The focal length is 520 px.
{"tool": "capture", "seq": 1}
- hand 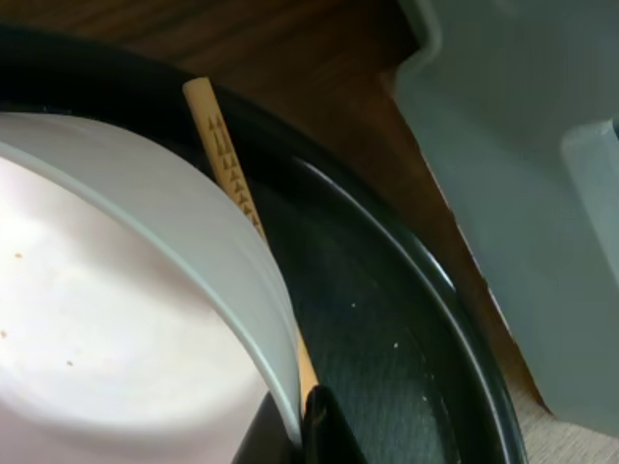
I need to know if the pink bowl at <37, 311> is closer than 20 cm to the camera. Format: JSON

{"result": true}

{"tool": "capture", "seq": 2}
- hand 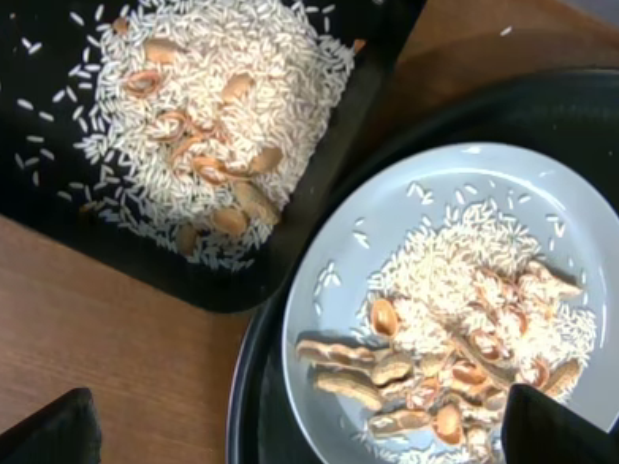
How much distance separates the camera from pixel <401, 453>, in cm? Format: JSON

{"result_cm": 26.6}

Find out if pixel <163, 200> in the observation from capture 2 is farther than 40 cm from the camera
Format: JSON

{"result": false}

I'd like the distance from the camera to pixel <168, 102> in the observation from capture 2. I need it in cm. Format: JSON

{"result_cm": 23.2}

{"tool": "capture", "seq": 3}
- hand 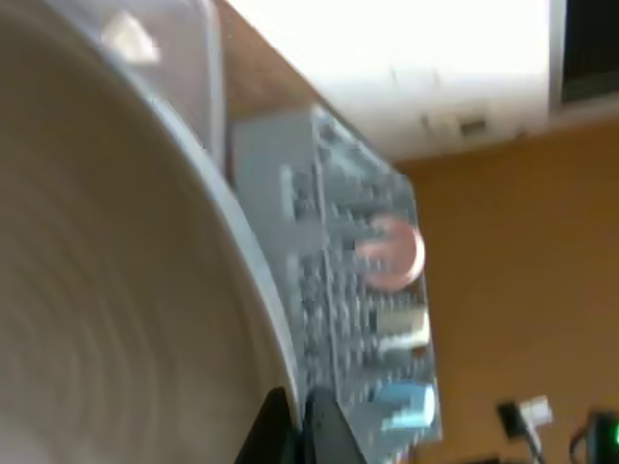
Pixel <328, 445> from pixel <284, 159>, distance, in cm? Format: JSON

{"result_cm": 53.2}

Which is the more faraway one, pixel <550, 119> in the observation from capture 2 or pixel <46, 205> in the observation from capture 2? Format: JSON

{"result": "pixel <550, 119> in the observation from capture 2"}

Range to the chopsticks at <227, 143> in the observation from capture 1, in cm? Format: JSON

{"result_cm": 15.0}

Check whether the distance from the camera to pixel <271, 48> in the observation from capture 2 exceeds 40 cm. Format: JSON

{"result": false}

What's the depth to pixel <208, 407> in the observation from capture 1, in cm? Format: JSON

{"result_cm": 13.5}

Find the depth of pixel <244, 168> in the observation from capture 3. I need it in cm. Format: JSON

{"result_cm": 60.5}

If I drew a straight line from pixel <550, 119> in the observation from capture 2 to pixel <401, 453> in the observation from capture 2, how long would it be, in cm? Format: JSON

{"result_cm": 18.8}

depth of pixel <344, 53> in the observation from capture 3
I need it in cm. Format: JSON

{"result_cm": 73.7}

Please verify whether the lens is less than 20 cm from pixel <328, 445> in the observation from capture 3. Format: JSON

{"result": true}

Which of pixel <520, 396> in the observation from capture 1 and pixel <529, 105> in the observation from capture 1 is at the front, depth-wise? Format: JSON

{"result": "pixel <529, 105> in the observation from capture 1"}

